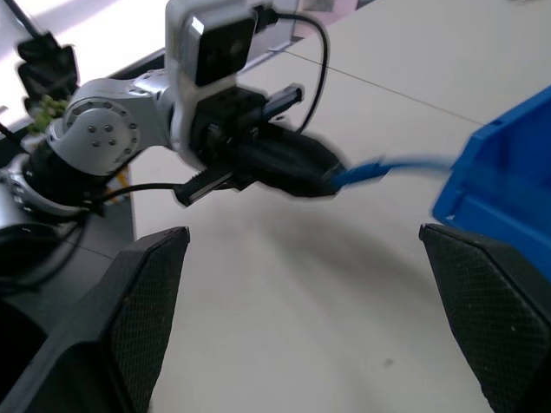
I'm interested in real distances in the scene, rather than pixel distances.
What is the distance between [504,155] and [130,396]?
0.23 m

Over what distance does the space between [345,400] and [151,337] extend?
182 mm

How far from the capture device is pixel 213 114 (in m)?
0.20

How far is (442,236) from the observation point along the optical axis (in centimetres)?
9.3

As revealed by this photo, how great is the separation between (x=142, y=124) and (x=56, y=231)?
0.14 metres

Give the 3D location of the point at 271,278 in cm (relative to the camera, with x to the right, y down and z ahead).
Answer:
(-0.4, 6.4, 30.2)

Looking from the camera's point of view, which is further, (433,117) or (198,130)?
(433,117)

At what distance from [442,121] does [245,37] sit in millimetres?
274

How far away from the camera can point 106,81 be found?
0.859 feet

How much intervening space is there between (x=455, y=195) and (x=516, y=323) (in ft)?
0.54

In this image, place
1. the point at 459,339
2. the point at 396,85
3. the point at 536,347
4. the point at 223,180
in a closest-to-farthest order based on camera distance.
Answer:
the point at 536,347
the point at 459,339
the point at 223,180
the point at 396,85

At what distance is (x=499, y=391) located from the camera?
0.227ft

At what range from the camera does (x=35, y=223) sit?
29.4 cm

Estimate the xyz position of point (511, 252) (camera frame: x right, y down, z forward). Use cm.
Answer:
(5.1, 1.0, 7.4)

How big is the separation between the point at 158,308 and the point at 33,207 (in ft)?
0.90

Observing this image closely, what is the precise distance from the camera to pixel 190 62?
18.6 cm

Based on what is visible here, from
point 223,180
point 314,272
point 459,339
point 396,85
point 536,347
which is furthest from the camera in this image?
point 396,85

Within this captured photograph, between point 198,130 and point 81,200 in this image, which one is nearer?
point 198,130

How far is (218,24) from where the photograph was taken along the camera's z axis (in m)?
0.17

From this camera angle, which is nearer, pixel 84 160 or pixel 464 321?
pixel 464 321

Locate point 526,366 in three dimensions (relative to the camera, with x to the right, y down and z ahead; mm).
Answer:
(45, 29, 62)

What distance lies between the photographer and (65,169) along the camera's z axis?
0.27 meters

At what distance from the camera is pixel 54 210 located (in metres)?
0.29
